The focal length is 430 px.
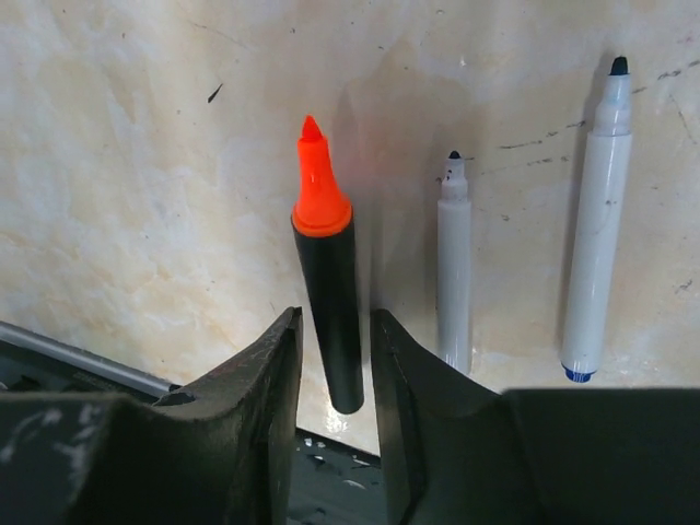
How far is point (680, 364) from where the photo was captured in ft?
0.39

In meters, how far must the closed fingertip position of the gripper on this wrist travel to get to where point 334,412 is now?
0.06

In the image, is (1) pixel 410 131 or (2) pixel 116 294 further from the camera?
(2) pixel 116 294

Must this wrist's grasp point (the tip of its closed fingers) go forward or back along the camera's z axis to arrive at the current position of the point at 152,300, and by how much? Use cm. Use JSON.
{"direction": "forward", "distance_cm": 4.9}

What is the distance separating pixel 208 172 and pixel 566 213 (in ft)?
0.38

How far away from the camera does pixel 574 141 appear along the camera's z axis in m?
0.10

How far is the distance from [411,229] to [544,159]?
4.2cm

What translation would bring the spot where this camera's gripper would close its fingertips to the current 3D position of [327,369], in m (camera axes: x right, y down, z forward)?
(-0.004, 0.016, 0.001)

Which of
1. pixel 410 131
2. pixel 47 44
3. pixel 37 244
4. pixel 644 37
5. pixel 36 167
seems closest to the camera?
pixel 644 37

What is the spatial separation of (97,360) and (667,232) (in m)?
0.27

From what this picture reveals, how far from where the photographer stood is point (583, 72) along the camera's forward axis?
98mm

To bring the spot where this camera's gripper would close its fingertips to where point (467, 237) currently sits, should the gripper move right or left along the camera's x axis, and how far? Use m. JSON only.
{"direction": "right", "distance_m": 0.038}

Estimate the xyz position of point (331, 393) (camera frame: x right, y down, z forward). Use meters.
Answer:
(-0.007, 0.047, 0.158)

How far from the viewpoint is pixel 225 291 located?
0.580ft

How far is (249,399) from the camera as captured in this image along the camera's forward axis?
79 mm

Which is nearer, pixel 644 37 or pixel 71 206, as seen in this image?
pixel 644 37

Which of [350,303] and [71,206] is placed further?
[71,206]

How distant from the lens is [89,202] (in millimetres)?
185

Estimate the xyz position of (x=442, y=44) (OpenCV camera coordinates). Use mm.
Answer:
(23, -56, 107)

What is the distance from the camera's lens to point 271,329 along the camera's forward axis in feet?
0.42

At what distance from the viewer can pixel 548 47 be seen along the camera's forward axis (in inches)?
3.89

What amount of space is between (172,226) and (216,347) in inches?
2.32

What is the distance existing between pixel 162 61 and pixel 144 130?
0.089 ft

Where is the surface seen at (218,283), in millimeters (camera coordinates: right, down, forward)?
(-54, 7, 176)

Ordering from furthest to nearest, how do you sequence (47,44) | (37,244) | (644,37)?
(37,244) > (47,44) > (644,37)

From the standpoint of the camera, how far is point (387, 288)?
0.477 feet

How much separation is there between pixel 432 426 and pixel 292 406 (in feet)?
0.26
